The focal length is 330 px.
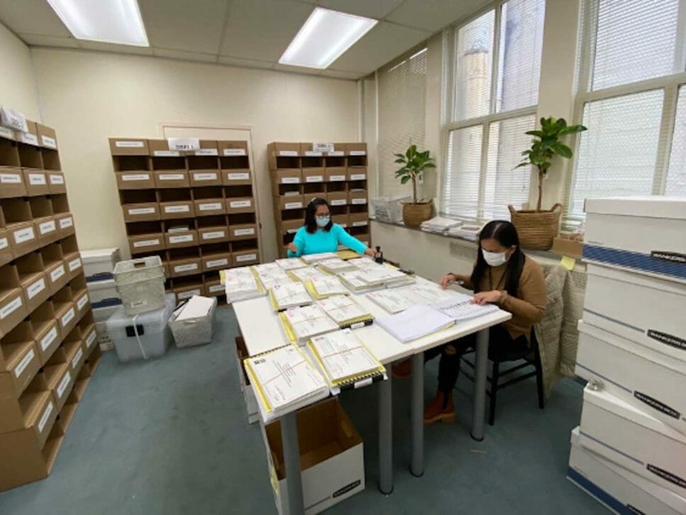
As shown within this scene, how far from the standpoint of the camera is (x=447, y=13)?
2843mm

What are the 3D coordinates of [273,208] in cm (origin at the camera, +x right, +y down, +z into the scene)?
(-95, -68, 448)

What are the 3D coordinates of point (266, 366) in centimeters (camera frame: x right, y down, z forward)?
(-28, 40, 120)

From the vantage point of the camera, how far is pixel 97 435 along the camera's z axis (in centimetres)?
200

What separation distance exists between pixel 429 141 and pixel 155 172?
3.02 meters

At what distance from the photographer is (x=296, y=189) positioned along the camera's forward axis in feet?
14.6

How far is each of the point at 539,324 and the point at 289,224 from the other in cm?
305

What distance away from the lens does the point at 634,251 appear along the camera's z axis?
121 centimetres

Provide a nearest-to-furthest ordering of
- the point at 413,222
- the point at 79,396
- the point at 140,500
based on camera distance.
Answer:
the point at 140,500 < the point at 79,396 < the point at 413,222

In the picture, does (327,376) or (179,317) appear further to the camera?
(179,317)

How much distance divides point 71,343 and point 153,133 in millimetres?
2454

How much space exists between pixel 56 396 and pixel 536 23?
4.19m

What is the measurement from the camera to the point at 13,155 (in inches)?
79.9

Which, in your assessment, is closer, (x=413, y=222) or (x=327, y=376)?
(x=327, y=376)

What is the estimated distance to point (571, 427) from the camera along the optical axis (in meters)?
1.87

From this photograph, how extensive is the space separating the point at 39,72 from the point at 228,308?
302cm

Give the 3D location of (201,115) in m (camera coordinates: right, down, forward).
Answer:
(-1.70, -1.71, 3.93)

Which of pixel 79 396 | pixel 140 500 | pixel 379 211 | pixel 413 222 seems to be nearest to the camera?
pixel 140 500

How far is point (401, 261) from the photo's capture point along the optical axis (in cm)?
402

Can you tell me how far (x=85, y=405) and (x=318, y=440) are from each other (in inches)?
68.9

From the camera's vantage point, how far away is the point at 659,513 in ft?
4.13

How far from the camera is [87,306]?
8.97 feet
